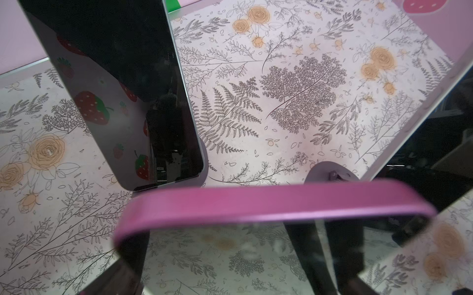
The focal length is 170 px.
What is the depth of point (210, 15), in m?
0.276
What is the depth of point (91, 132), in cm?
11.5
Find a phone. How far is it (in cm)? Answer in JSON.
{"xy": [109, 45], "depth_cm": 9.7}
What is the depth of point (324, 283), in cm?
6.4
